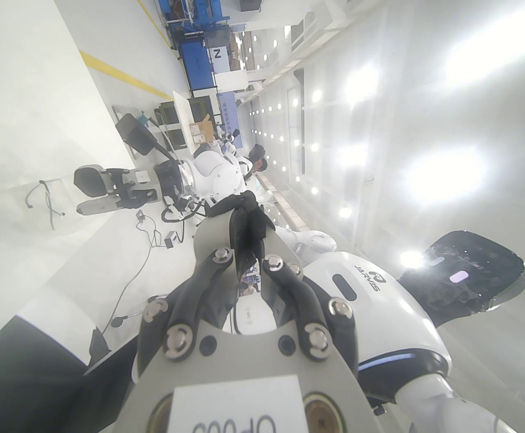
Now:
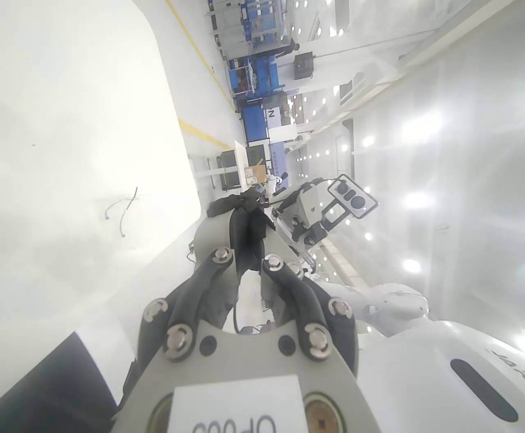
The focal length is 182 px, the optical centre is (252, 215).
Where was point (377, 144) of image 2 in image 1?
[325, 99]
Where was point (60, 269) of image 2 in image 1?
out of view
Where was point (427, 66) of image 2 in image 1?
[372, 14]
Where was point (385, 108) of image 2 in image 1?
[333, 59]
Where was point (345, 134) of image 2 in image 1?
[297, 86]
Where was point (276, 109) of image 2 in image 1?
[223, 48]
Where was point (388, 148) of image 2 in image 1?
[333, 104]
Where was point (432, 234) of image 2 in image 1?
[362, 185]
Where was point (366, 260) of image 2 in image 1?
[312, 211]
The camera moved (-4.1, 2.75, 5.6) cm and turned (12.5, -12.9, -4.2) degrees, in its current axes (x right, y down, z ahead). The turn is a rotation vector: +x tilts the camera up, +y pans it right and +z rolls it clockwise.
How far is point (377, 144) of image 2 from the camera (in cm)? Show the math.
Match in image 1: (325, 99)
Lens distortion: small
With the camera's turn undone = (325, 99) rotated by (-12.5, 12.9, 4.2) degrees = (374, 145)
Disparity in x = 374 - 377 = -3 px, too small to triangulate
Depth by eye ≈ 484.0 cm
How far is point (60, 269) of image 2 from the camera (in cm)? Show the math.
Match in image 1: out of view, so can't triangulate
Depth by eye ≈ 22.9 cm
